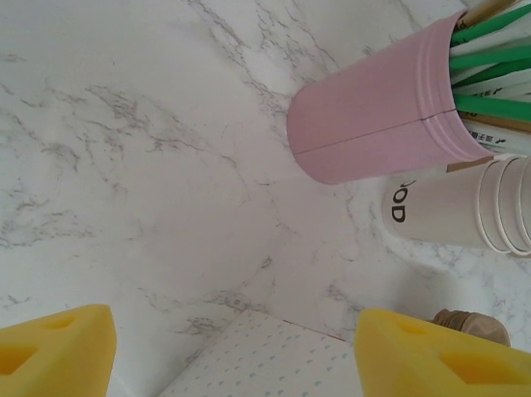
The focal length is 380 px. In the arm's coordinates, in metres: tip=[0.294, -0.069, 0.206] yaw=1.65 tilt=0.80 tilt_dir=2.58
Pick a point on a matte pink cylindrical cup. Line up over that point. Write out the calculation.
Matte pink cylindrical cup: pixel (382, 117)
Spot straight below the gripper: (89, 276)
Offset right in the picture ≈ 0.177 m
Offset up in the picture ≈ 0.117 m
Picture right, in the arm's axes = (cos(yaw), sin(yaw)) = (cos(1.65), sin(1.65)) = (-0.079, 0.997)
Picture up, in the arm's axes = (-sin(yaw), cos(yaw)) = (-0.997, -0.079)
Move = offset right × picture right + offset up × picture up = 0.177 × (-0.079, 0.997) + 0.117 × (-0.997, -0.079) = (-0.131, 0.167) m
Goal = tip + move = (0.294, -0.069) + (-0.131, 0.167) = (0.163, 0.098) m
Length of the move = √((-0.131)² + 0.167²) = 0.212 m
Lined up before the move (within 0.02 m)? 0.212 ≥ 0.02, so no
